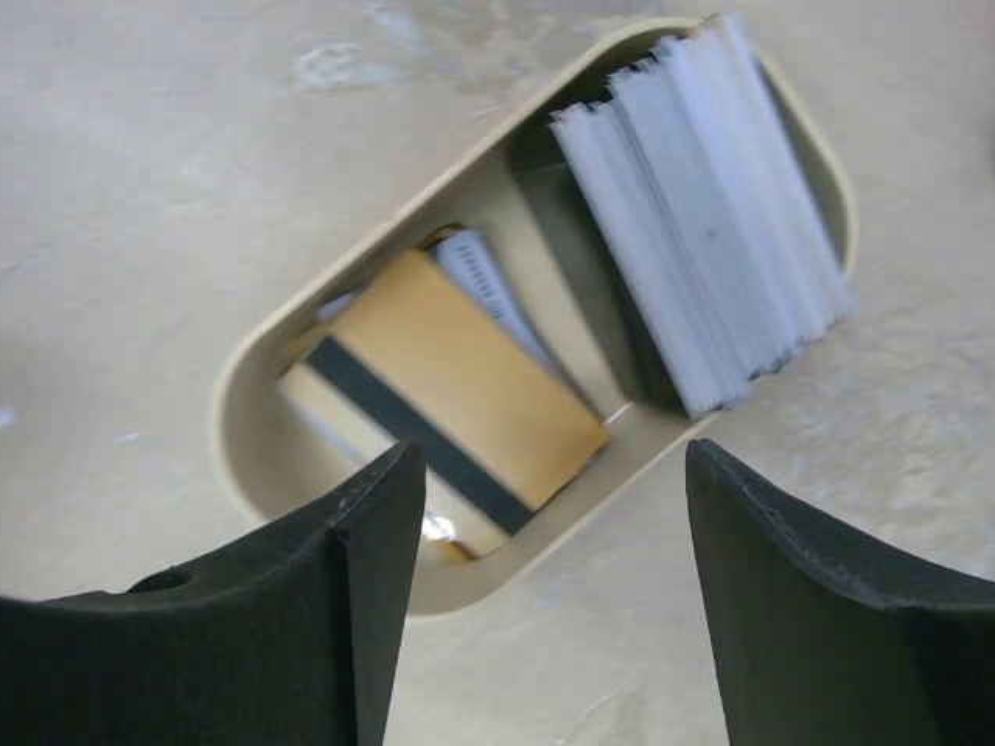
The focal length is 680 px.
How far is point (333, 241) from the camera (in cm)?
21.4
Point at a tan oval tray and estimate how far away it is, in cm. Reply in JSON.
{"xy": [226, 423], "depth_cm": 18.6}
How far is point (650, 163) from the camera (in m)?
0.166
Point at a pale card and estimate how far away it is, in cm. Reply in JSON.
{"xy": [488, 288], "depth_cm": 21.1}
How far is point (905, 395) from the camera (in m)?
0.254
